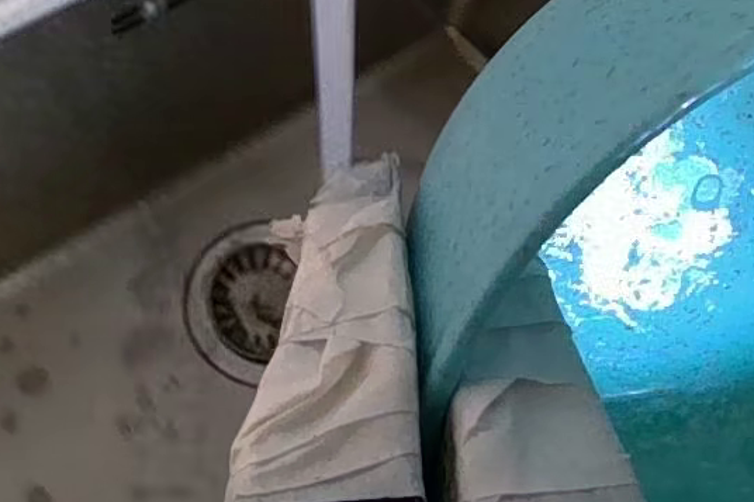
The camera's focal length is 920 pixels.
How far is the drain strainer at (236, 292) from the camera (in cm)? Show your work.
Actual size ≈ 10.5 cm
Edge pixels: (217, 369), (254, 222)
Size in the image = √((254 − 217)² + (369 − 222)²) = 152 px
Distance from the camera = focal length × actual size / size in the image = 920 × 10.5 / 152 = 63.6 cm
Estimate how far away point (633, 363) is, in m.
0.18
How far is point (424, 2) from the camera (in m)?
0.65
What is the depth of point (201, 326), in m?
0.59
